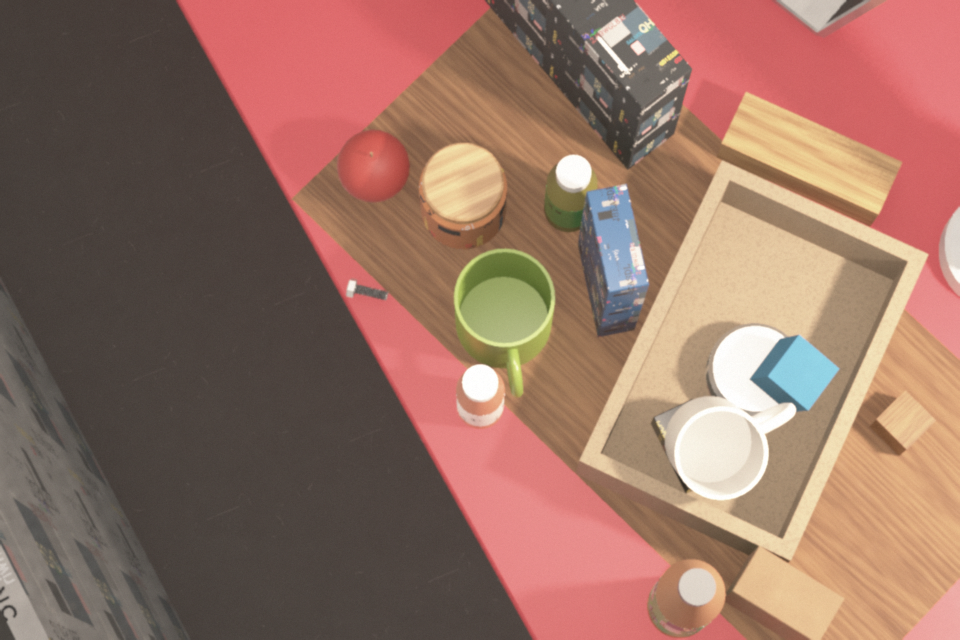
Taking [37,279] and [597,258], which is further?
[37,279]

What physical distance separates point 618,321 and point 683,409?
0.102 metres

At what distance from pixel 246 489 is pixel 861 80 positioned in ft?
3.155

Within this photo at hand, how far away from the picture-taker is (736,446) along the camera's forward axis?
193.1 centimetres

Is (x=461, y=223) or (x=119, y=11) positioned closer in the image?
(x=461, y=223)

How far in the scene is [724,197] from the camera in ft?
6.601

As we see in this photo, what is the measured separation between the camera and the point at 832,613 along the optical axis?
186.6 centimetres

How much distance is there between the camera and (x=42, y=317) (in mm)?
2685

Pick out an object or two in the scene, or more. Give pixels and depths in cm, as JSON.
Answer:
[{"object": "bolt", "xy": [365, 290], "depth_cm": 200.1}, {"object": "box", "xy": [612, 260], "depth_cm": 183.6}]

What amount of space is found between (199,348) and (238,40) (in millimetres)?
687

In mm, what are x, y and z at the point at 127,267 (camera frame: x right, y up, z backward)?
(-432, 64, -2698)

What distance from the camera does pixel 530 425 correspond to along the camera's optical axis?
198.6 centimetres

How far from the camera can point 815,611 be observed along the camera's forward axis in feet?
6.124

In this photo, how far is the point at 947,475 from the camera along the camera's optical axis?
197.6 centimetres

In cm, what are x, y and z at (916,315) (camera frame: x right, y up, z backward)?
(39.8, 0.4, -200.9)

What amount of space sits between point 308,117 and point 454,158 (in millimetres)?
181

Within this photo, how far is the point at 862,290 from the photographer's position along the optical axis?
201.0cm

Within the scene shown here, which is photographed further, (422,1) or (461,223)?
(422,1)
